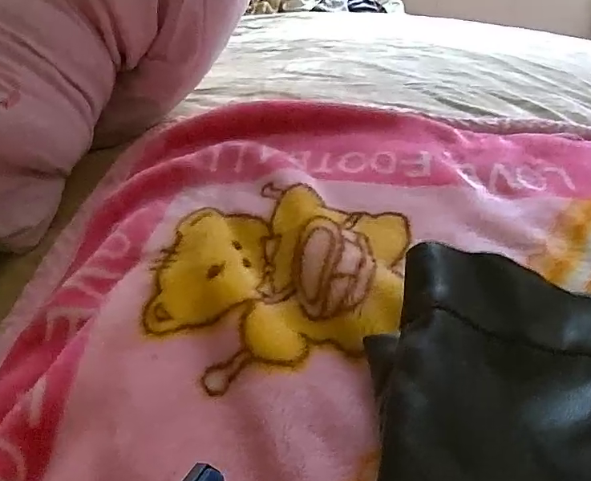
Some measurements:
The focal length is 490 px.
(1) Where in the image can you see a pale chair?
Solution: I'd need a view that shows the pale chair, and this one doesn't.
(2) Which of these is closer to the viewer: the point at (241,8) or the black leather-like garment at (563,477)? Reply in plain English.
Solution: Going with the black leather-like garment at (563,477).
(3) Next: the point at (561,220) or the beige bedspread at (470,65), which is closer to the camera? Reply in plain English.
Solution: The closer one is the point at (561,220).
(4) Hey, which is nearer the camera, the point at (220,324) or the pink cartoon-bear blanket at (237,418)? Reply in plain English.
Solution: It's the pink cartoon-bear blanket at (237,418).
